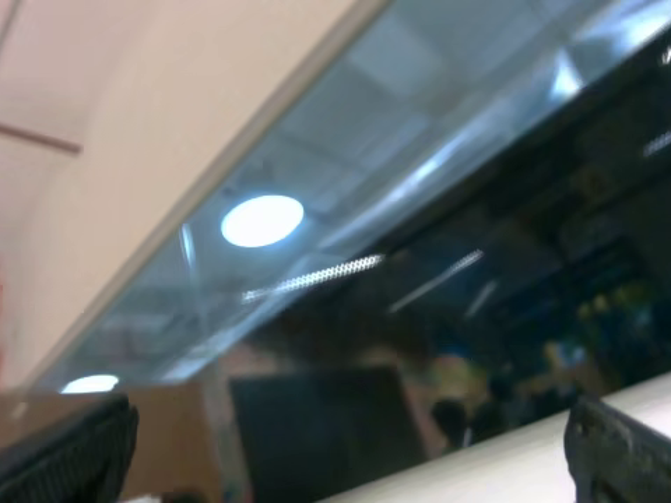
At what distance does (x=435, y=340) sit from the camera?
228.6 cm

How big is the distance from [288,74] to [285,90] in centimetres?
4.6

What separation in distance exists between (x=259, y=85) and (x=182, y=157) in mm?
391

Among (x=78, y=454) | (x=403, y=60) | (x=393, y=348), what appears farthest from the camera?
(x=393, y=348)

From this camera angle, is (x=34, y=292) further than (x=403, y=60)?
Yes

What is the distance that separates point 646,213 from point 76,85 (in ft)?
8.08

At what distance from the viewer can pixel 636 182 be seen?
189.0cm

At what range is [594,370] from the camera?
6.252 feet

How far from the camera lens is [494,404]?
6.891 ft

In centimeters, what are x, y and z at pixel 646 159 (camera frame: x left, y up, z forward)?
(-132.6, 39.0, 187.8)

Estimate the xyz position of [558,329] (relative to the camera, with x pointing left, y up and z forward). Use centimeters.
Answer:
(-100.0, -34.8, 199.9)

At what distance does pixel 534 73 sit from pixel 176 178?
1.42 meters

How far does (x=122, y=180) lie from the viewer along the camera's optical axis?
5.746ft

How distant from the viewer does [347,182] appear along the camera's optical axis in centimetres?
201.6

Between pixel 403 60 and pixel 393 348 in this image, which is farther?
pixel 393 348

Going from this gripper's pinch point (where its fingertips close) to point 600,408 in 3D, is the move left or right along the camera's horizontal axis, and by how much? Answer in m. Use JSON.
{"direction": "right", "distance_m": 0.046}

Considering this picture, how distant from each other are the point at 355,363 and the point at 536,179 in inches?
52.34

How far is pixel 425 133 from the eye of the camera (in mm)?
1897

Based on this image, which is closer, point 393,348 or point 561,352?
point 561,352

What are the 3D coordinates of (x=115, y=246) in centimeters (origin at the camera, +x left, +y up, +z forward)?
(84.9, 1.9, 176.8)

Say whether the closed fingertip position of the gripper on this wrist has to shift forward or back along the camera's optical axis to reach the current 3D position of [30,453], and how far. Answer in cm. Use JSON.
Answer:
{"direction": "back", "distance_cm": 2.7}

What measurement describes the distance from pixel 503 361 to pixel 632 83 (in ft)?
4.49

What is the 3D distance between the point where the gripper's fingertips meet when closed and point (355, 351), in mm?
2468

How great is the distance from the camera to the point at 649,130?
1883 millimetres

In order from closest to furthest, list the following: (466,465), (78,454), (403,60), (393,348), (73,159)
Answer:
(78,454) → (466,465) → (403,60) → (73,159) → (393,348)

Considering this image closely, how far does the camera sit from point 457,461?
0.73m

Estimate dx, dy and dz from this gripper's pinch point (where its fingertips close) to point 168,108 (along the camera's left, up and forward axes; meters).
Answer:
(0.590, 0.540, 1.513)
